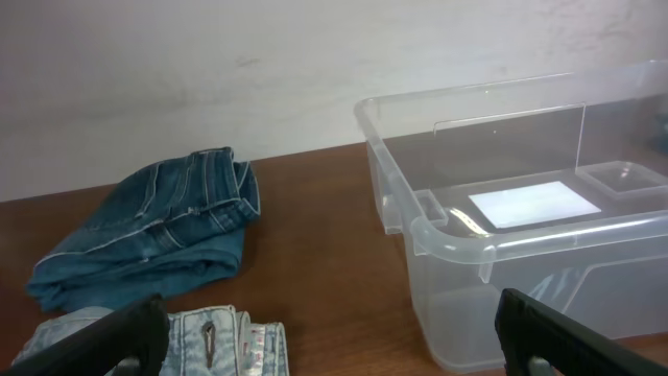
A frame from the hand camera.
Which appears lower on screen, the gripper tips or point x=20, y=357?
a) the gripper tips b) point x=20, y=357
b

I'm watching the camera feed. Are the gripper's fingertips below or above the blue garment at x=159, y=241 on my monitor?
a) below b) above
a

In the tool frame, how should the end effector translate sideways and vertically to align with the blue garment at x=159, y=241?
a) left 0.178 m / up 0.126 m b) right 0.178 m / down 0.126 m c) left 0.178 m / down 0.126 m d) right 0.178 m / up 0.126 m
c

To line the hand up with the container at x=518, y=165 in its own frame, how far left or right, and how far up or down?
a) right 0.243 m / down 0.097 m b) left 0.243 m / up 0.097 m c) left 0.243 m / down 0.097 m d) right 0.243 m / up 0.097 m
a

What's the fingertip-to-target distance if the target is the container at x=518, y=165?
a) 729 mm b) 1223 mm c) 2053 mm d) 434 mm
d

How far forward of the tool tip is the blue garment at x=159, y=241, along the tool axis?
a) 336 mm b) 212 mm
b

